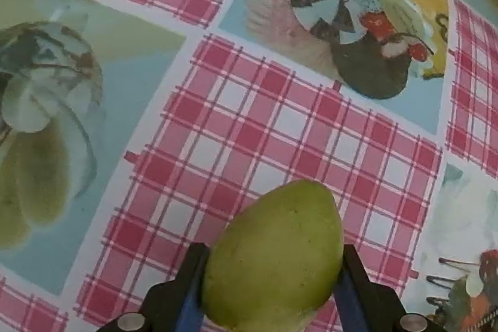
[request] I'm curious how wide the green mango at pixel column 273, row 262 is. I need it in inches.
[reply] 1.4 in
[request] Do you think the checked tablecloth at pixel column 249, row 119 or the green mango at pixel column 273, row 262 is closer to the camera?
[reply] the green mango
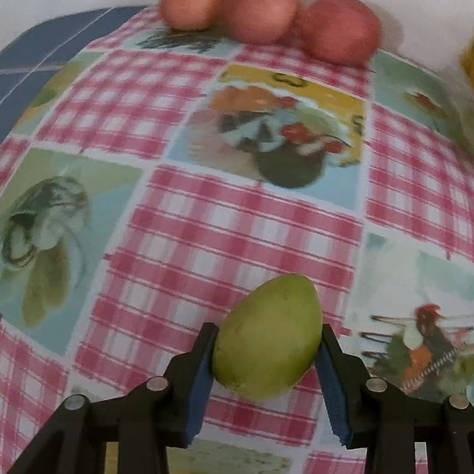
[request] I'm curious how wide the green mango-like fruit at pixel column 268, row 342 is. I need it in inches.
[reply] 1.4 in
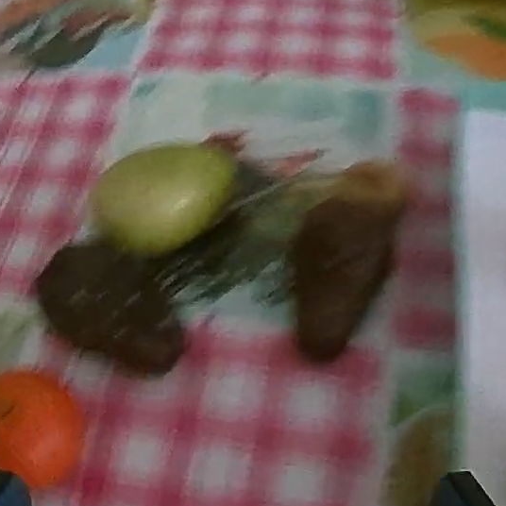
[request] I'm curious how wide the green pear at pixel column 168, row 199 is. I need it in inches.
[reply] 1.9 in
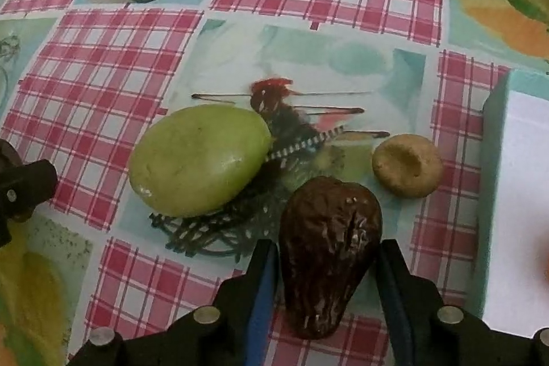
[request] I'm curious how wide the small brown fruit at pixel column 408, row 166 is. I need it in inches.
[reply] 1.0 in
